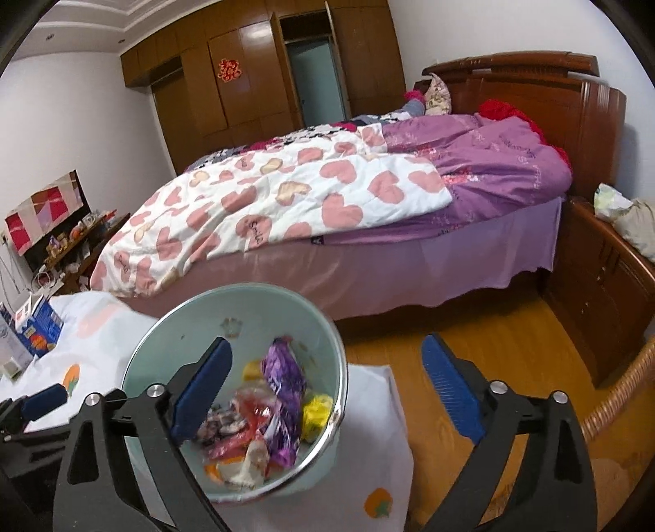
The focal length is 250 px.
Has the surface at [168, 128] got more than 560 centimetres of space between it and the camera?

No

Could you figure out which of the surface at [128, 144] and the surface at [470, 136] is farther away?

The surface at [128, 144]

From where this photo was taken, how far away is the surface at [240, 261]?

67.5 centimetres

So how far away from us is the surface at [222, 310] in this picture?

27.7 centimetres

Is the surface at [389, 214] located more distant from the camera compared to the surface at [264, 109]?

No

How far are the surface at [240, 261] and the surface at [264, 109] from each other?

274.5 centimetres

